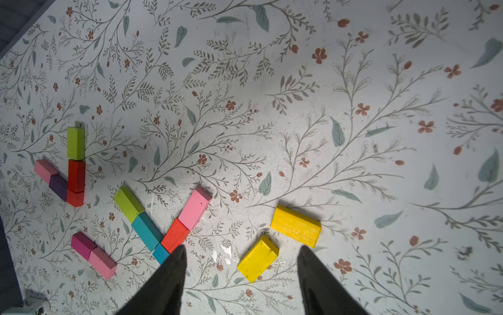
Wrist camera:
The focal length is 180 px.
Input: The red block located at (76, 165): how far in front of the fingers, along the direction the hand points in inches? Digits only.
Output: 9.7
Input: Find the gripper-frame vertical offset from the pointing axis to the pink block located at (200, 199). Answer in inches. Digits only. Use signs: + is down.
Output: 3.6
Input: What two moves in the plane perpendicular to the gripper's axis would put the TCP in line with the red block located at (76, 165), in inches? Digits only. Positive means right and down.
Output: (-13.6, 3.7)
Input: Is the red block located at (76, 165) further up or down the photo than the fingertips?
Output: up
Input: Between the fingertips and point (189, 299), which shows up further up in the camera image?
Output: the fingertips
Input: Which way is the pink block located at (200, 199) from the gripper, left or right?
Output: left
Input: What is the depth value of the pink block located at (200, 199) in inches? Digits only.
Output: 10.7
